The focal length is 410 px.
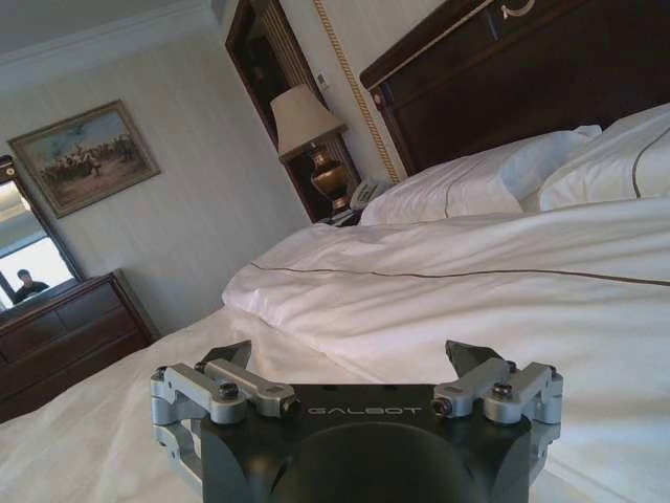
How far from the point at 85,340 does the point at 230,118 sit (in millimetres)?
1993

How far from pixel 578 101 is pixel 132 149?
297.6 cm

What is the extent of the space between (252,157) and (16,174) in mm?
1675

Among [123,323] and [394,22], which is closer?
[394,22]

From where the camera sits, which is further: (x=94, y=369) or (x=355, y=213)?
(x=94, y=369)

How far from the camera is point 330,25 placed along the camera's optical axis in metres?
2.022

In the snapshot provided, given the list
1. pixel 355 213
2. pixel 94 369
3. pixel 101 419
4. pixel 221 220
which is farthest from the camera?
pixel 221 220

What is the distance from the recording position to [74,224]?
2979mm

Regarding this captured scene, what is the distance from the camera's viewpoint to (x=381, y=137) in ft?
6.916

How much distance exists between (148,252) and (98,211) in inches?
17.93

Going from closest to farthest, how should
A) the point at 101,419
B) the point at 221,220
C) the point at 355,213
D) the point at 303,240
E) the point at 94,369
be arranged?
1. the point at 101,419
2. the point at 303,240
3. the point at 355,213
4. the point at 94,369
5. the point at 221,220

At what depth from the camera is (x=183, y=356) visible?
1045mm

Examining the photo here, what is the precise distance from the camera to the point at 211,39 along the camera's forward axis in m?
3.313

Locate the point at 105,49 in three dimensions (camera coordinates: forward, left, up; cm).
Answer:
(302.0, 166.9, 152.5)

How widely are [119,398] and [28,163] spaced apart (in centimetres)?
268.2

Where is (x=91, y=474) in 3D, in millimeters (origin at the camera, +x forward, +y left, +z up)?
(653, 383, -353)

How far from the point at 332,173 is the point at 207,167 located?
1.470 metres

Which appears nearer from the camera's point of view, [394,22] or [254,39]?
[394,22]

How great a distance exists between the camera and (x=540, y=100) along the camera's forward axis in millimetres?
1244

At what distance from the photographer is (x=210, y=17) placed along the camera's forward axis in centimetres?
329.9

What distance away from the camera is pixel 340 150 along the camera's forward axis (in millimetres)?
2528

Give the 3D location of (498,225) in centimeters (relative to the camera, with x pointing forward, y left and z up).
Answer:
(58.4, -24.2, 4.1)

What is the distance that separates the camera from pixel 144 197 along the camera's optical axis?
315.6cm
